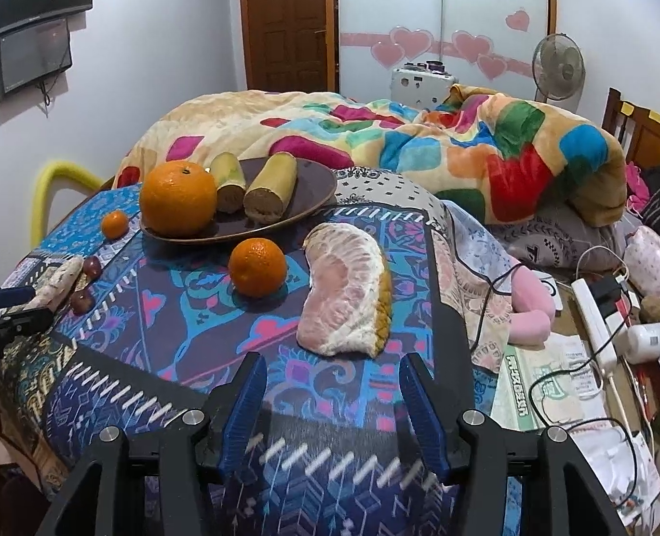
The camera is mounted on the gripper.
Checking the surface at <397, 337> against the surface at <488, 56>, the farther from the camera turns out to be the surface at <488, 56>.
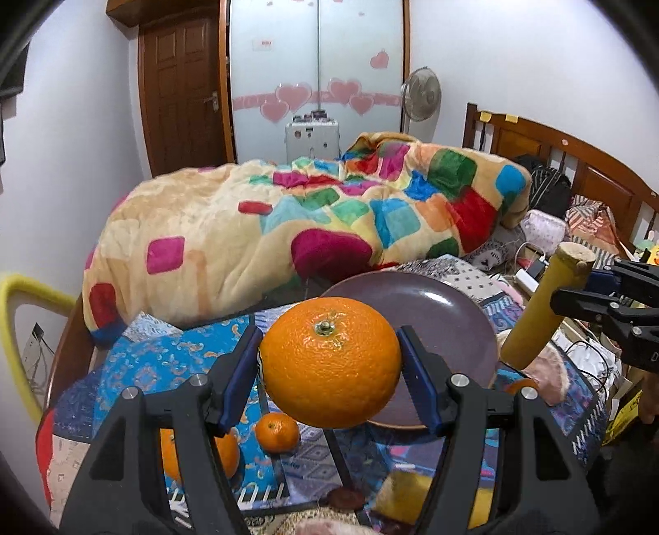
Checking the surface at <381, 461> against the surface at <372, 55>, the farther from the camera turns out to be the surface at <372, 55>.
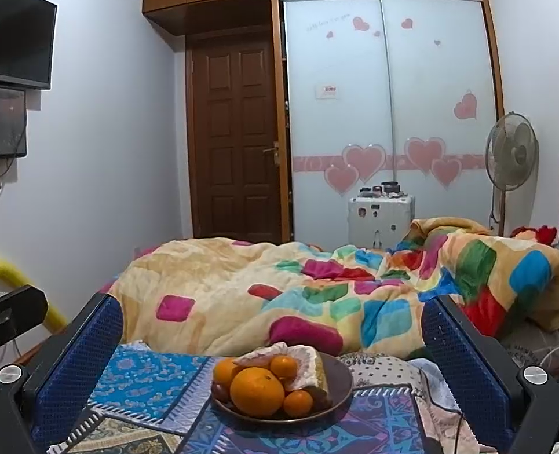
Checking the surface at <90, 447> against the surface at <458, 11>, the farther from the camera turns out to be the surface at <458, 11>.
